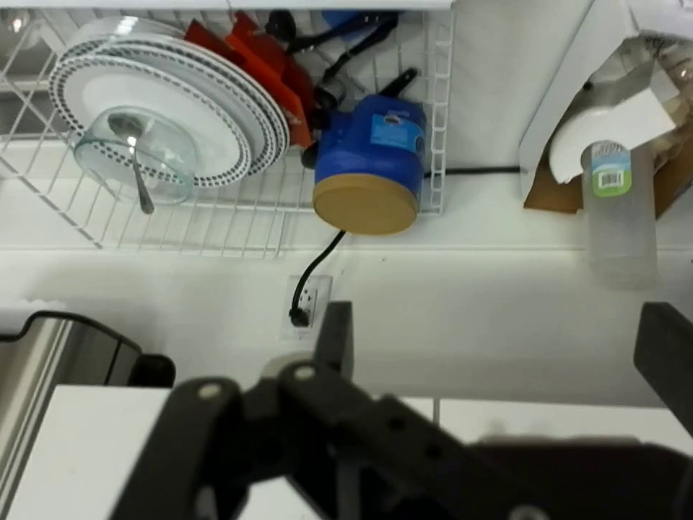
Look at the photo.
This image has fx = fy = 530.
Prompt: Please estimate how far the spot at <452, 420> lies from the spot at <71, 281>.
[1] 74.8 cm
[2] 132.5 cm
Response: 1

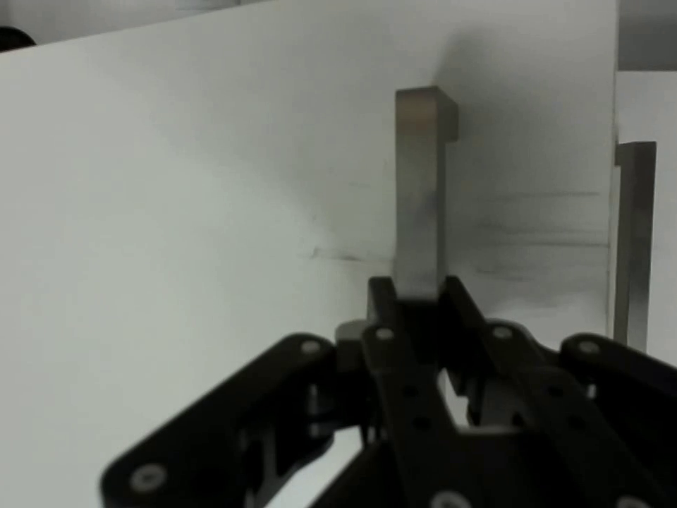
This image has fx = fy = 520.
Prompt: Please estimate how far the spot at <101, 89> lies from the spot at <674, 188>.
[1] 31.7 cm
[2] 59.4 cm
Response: 1

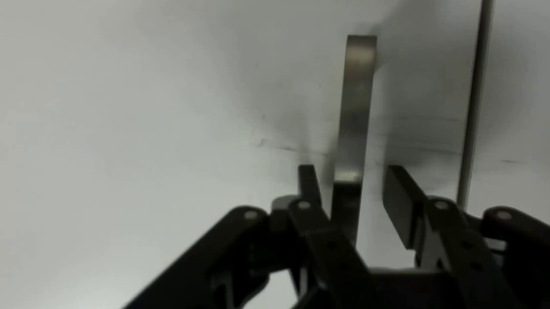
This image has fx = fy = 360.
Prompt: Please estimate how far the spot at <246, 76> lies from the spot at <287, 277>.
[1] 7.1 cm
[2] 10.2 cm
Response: 2

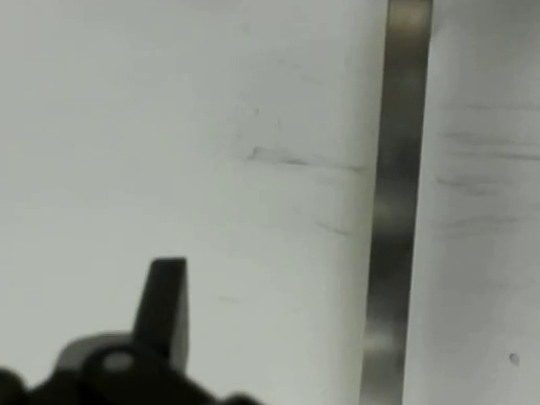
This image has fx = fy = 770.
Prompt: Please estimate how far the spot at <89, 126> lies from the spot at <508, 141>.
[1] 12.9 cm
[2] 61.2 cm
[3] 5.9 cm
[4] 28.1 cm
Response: 1

